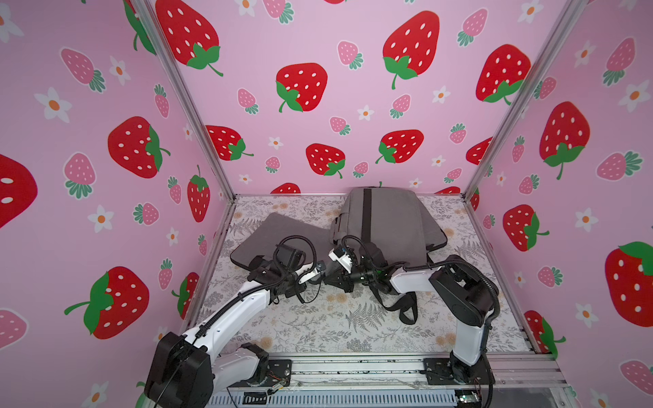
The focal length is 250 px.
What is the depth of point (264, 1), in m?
0.704
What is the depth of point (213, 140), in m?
1.028
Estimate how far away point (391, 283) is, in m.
0.701
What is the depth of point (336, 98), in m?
0.915
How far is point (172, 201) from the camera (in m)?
0.841
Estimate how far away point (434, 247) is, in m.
1.012
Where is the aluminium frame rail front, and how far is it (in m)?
(396, 379), 0.744 m
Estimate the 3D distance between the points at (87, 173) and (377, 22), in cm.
85.6
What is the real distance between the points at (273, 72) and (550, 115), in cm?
92.6
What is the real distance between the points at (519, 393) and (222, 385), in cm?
83.9
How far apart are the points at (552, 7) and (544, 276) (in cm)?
80.5
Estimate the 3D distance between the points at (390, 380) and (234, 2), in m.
1.187
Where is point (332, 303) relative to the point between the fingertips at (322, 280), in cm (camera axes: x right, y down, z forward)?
3.2, 9.1, 4.0
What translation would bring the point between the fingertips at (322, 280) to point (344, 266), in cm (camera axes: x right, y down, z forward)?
7.2, -6.0, -5.5
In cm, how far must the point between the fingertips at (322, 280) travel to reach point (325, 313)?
12.2
